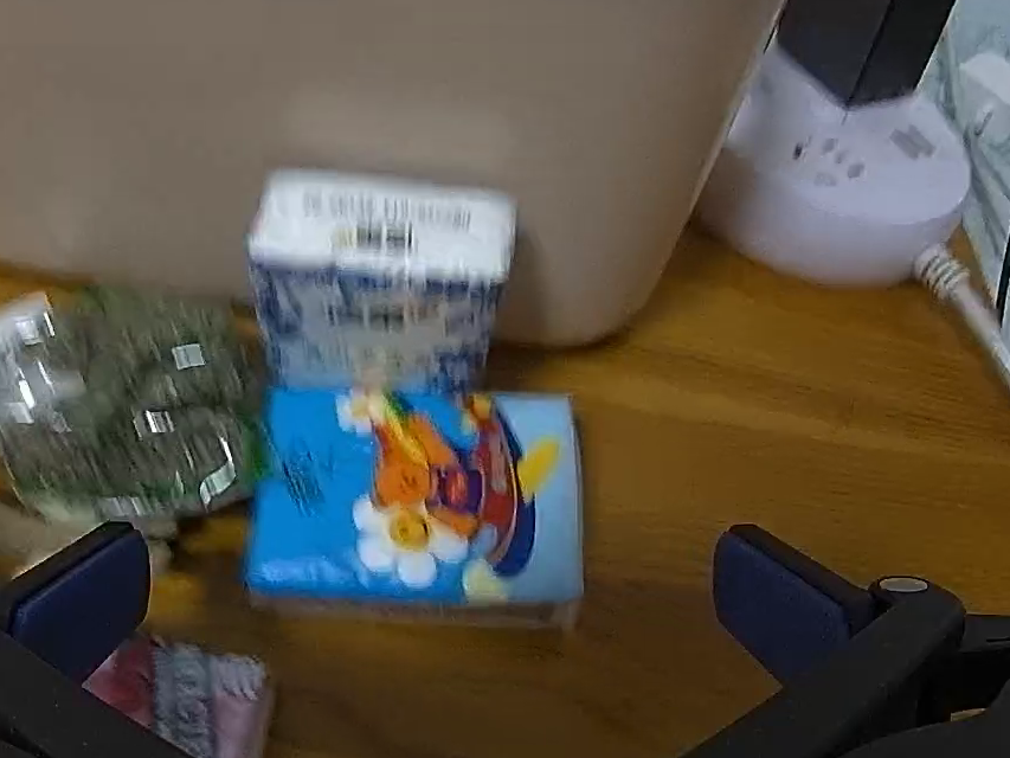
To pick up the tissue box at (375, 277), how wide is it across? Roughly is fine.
0.05 meters

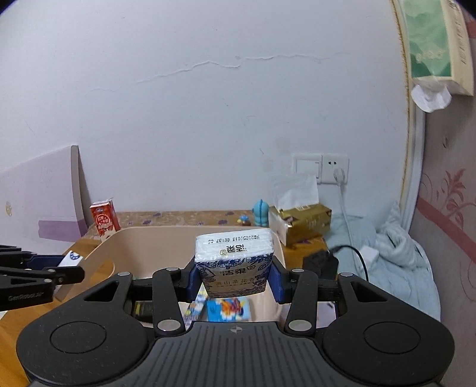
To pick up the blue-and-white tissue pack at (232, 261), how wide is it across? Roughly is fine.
0.04 meters

